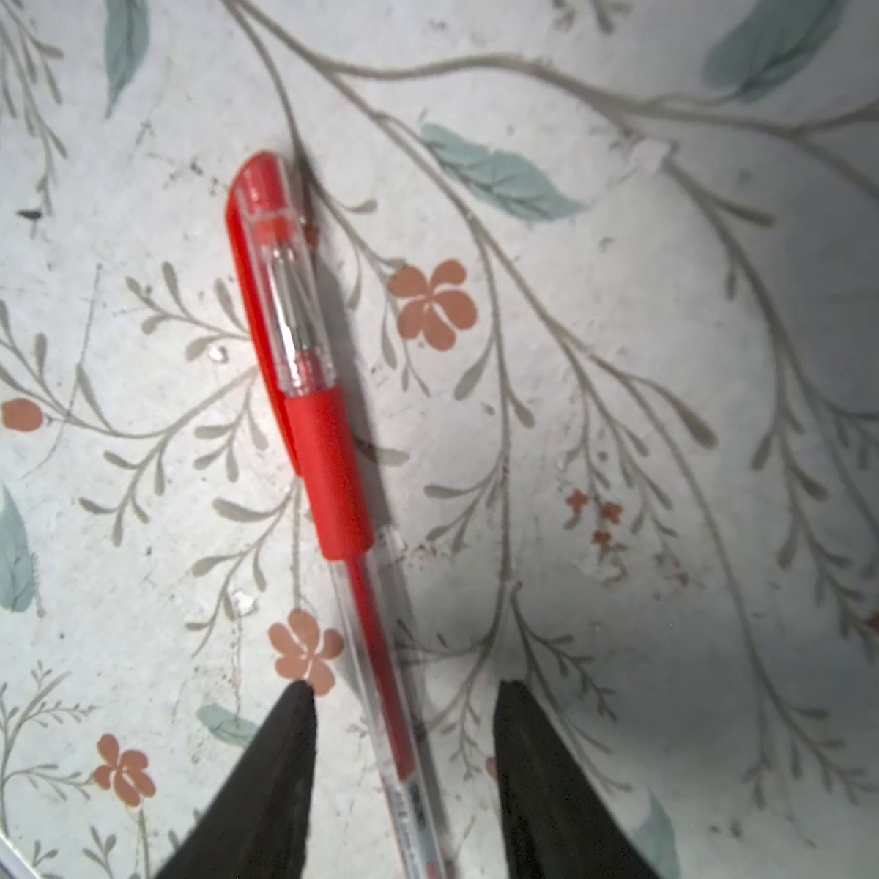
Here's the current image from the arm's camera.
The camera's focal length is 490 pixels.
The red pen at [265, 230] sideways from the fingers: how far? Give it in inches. Left: 1.0 in.
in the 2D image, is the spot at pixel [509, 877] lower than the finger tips Yes.
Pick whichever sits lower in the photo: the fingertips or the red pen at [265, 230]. The fingertips.
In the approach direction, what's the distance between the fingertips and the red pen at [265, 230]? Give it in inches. Approx. 0.9 in.
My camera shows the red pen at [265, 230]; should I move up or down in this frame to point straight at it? Up.
